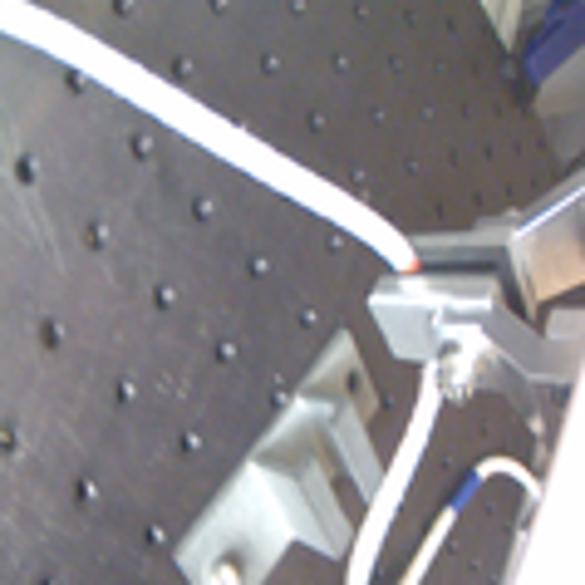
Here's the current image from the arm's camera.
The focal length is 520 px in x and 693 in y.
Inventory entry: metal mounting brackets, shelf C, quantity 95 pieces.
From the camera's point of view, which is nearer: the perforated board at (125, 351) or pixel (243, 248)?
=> perforated board at (125, 351)
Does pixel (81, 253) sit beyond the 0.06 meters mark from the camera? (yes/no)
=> yes
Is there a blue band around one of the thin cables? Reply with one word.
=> Yes
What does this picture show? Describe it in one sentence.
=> A dark surface with rows of holes has silvery metal brackets on it, with white cables running across and beside them.
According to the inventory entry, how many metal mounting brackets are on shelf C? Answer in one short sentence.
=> The entry lists 95 pieces.
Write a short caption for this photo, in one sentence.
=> White cables and metal brackets sit on a dark surface dotted with holes.
